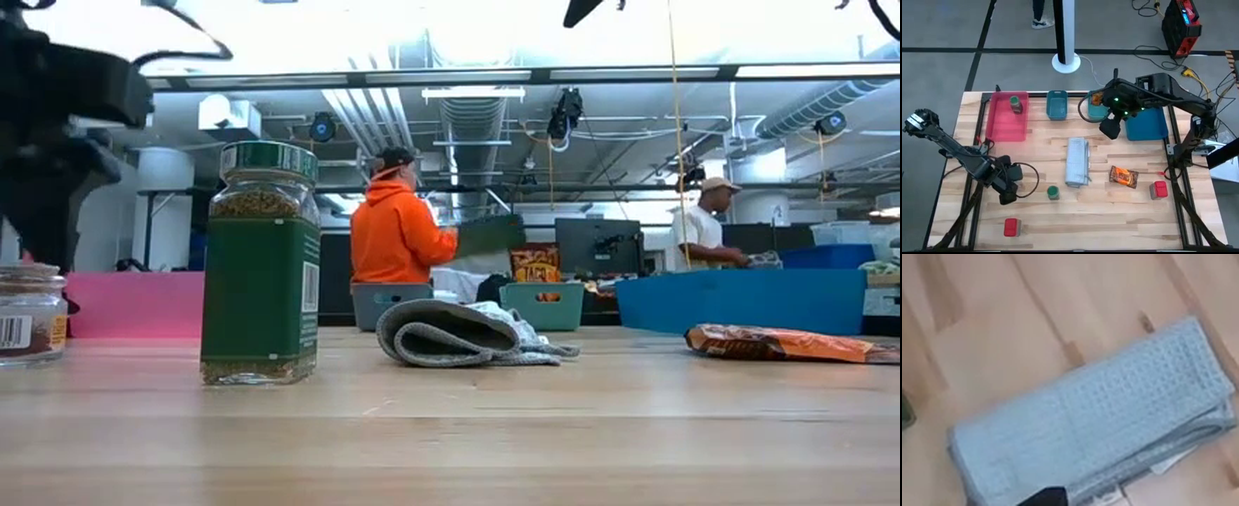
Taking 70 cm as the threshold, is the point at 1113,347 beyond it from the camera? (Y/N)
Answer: N
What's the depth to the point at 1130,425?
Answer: ~41.6 cm
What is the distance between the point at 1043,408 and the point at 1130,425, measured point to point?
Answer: ~7.1 cm
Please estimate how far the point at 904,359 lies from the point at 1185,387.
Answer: ~24.7 cm
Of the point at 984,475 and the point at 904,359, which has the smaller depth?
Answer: the point at 984,475
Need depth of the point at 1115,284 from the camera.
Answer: ~47.0 cm
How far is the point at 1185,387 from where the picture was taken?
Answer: ~40.7 cm
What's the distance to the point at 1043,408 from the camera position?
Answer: ~44.0 cm
